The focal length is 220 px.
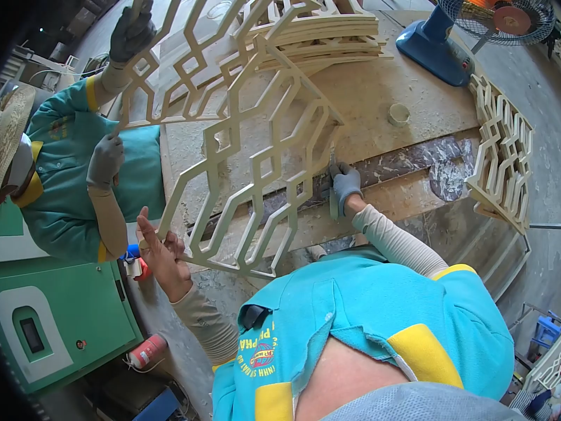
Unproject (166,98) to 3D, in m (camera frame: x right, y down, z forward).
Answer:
(-0.267, -0.254, 0.397)

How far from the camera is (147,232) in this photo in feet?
0.936

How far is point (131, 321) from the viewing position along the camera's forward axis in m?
1.363

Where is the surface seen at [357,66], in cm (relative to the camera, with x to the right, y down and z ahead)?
(21.8, -43.7, 51.1)

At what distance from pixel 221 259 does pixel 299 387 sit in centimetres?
47.2

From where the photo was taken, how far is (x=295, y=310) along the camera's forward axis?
0.794 ft

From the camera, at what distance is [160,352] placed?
57.29 inches

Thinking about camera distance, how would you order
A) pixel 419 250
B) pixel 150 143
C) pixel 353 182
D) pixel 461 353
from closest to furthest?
pixel 461 353, pixel 419 250, pixel 353 182, pixel 150 143

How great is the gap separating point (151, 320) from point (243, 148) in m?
1.995

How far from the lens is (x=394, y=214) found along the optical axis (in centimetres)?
48.3

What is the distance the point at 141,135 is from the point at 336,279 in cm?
72.0

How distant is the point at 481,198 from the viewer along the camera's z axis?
38.5 centimetres

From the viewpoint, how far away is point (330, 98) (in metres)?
0.531

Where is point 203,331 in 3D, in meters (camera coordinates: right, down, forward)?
(-0.140, 0.208, 0.316)

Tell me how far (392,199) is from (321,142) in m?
0.237

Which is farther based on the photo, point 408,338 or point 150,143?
point 150,143

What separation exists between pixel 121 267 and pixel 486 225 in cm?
303.0

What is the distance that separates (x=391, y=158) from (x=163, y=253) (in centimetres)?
55.4

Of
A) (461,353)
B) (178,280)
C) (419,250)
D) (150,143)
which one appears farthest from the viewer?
(150,143)

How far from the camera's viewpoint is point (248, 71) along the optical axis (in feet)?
1.056

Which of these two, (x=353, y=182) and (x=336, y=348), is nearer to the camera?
(x=336, y=348)

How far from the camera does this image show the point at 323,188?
0.512 metres
